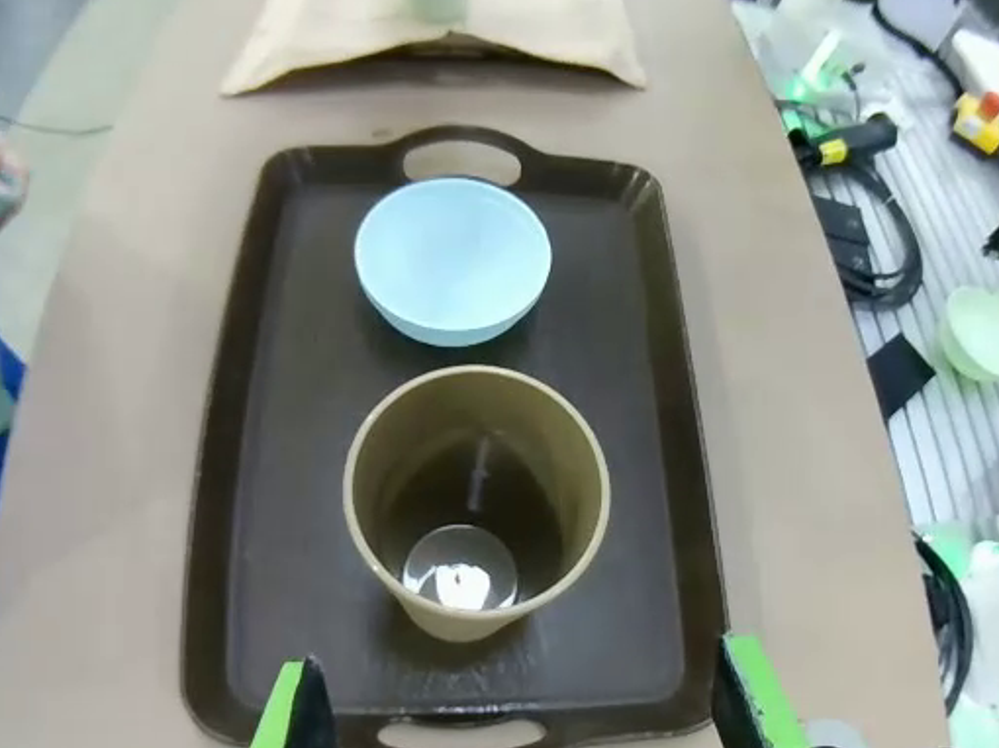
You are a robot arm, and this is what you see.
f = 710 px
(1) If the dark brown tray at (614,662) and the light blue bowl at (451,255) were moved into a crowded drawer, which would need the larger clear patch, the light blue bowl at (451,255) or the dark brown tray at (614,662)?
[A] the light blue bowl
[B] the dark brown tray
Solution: [B] the dark brown tray
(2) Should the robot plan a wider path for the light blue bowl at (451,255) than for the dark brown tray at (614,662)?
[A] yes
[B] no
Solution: [B] no
